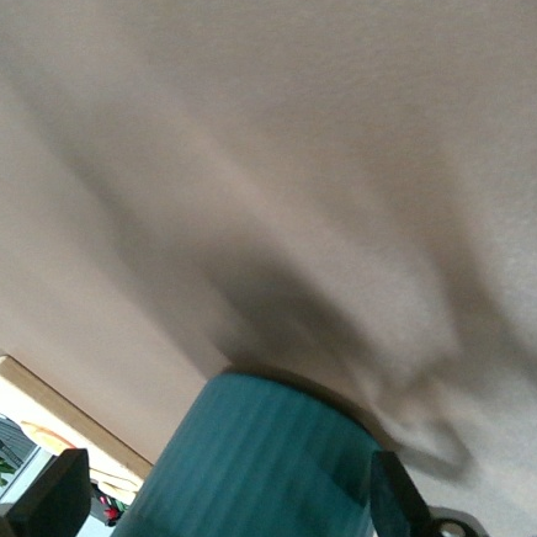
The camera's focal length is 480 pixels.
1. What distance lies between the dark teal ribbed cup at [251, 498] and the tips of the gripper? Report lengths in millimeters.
32
